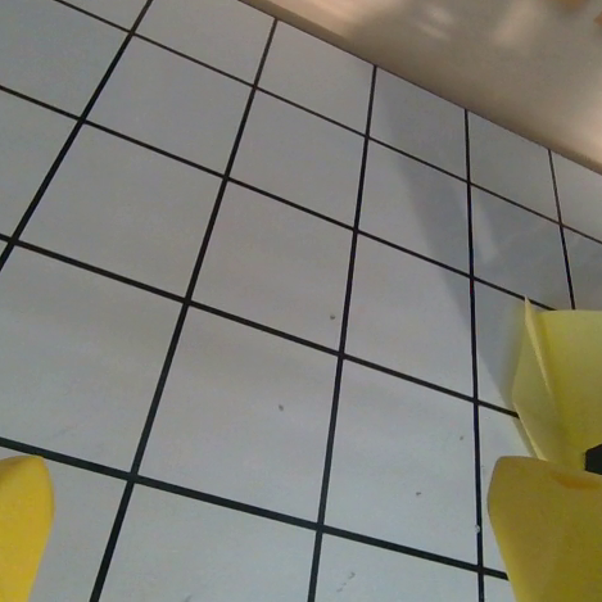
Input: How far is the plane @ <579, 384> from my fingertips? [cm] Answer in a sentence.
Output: The plane @ <579, 384> is 34.9 cm away.
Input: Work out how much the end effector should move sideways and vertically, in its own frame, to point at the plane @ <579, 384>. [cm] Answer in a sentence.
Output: It's 22.4 cm to the right and 14.3 cm down in the gripper's frame.
